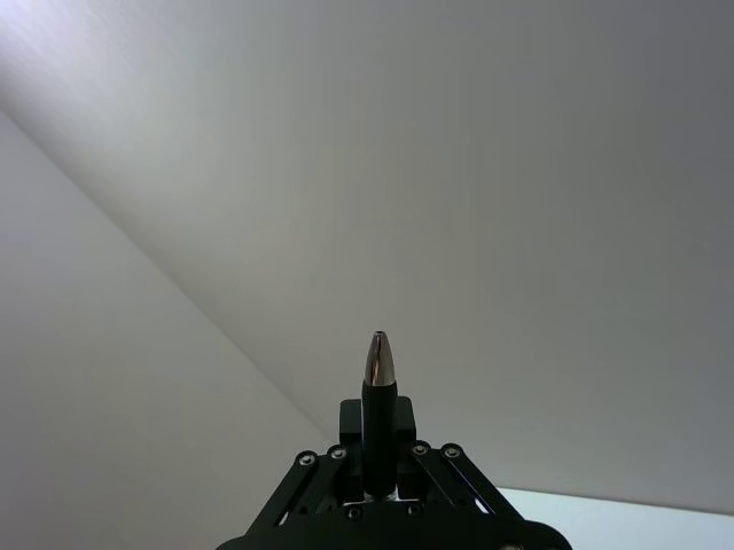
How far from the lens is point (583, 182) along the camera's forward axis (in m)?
0.254

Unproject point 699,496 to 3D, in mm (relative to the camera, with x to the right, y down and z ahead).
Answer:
(280, 185, 375)

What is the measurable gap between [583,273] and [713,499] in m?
0.241

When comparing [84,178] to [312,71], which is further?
[84,178]

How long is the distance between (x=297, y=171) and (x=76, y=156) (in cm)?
52.4

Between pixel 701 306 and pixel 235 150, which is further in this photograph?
pixel 235 150

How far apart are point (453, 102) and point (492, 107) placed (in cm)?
2.5

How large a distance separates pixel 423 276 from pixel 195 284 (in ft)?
1.738

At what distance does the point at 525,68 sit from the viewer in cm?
23.0

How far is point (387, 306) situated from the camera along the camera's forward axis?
1.550ft

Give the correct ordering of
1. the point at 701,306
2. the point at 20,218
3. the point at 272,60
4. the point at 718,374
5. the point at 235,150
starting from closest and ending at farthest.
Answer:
the point at 701,306, the point at 718,374, the point at 272,60, the point at 235,150, the point at 20,218

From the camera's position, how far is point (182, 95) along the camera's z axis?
43.8 centimetres

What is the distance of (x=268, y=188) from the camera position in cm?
45.7

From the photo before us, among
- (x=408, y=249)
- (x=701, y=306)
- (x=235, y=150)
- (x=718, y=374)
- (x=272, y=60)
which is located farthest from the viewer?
(x=235, y=150)

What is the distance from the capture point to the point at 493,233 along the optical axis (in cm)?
32.0

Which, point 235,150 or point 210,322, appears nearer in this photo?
point 235,150

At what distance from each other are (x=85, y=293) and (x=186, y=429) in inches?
11.62

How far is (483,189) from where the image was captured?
11.77 inches

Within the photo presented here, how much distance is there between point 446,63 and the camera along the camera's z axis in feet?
0.834

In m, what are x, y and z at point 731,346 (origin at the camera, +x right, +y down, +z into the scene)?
(0.220, 0.043, 0.268)

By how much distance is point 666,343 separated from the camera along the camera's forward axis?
29.3 cm

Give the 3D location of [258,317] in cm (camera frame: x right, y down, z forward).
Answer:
(-16.6, 6.8, 71.5)

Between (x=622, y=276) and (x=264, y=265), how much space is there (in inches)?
16.47
